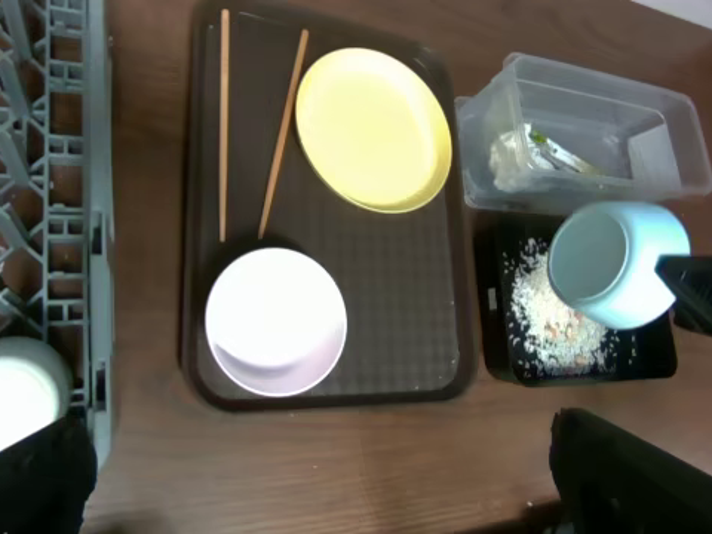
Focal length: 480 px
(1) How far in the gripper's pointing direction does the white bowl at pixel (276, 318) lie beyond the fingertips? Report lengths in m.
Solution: 0.296 metres
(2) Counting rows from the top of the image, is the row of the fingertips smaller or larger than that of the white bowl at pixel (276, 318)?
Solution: Larger
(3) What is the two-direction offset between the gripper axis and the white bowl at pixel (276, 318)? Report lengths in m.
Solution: Left 0.034 metres; down 0.158 metres
